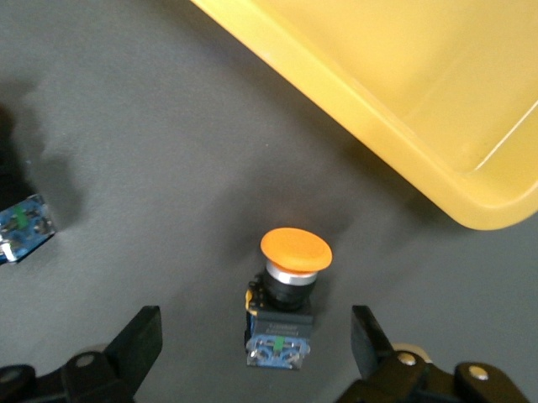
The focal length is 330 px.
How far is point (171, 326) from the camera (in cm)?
20.2
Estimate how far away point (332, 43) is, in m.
0.161
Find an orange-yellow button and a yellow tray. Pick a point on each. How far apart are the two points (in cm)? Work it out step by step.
Orange-yellow button: pixel (294, 249), depth ~ 16.1 cm
Yellow tray: pixel (430, 80), depth ~ 17.3 cm
Difference across the image ~ 11.6 cm
Depth difference = 17.3 - 16.1 = 1.2 cm
Total distance = sqrt(difference across the image**2 + depth difference**2) = sqrt(11.6**2 + 1.2**2) = 11.7 cm
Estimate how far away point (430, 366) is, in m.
0.103
